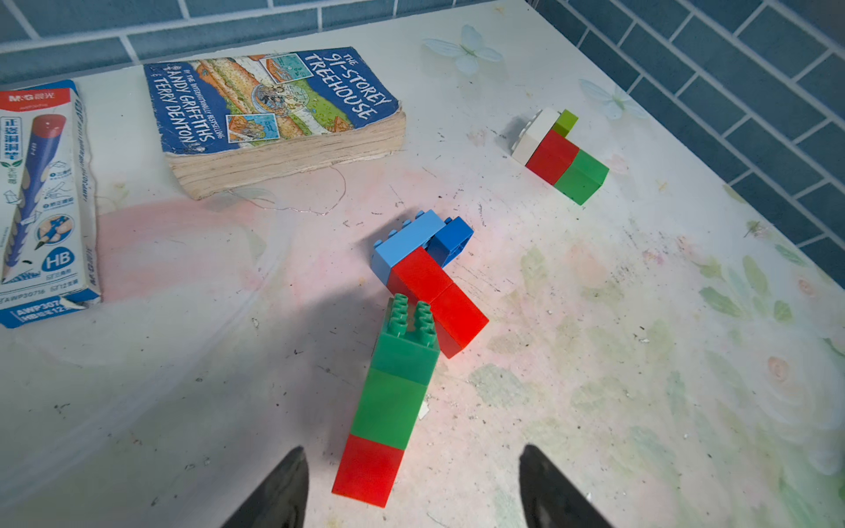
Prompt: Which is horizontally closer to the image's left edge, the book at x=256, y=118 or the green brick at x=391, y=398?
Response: the book

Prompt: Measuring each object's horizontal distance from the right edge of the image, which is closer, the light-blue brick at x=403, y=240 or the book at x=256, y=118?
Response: the light-blue brick

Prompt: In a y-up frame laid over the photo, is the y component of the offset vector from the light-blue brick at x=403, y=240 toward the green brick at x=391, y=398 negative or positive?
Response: negative

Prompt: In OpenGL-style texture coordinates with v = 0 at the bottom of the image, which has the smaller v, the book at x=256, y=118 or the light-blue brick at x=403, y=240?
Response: the light-blue brick

